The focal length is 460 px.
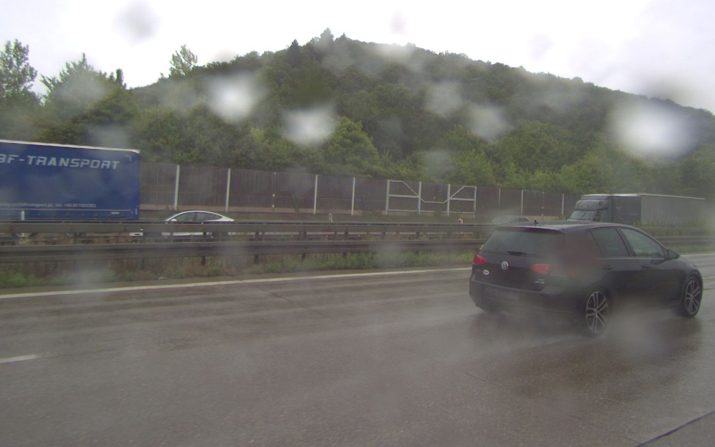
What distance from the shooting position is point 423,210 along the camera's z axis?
156ft

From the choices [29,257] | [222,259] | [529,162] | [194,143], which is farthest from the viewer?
[529,162]

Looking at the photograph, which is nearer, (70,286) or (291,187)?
(70,286)

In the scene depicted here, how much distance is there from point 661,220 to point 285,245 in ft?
69.5

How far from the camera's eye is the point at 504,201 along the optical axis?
54538mm

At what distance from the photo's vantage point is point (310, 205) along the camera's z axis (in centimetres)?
4027

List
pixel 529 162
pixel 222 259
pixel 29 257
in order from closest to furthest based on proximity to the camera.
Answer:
1. pixel 29 257
2. pixel 222 259
3. pixel 529 162

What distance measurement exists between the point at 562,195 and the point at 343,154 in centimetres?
3232

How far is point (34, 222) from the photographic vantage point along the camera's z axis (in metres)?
8.54

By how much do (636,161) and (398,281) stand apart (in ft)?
276

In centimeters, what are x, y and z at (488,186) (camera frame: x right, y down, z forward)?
(1487, -401, 5284)

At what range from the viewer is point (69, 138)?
105 ft

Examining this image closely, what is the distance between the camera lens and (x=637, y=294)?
667cm

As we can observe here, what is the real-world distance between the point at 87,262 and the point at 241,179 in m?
27.1

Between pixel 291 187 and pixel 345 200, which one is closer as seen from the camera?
pixel 291 187

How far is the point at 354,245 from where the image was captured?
12.6 metres

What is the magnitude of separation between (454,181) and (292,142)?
19.4m

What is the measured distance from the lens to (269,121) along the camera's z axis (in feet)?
186

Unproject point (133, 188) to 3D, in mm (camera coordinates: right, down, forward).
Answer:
(-10472, -1551, 20689)

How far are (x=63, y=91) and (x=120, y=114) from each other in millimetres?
4216

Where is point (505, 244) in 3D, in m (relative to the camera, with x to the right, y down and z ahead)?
(1.57, 0.21, 4.98)

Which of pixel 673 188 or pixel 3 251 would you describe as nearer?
pixel 3 251

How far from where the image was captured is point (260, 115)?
56.5 meters
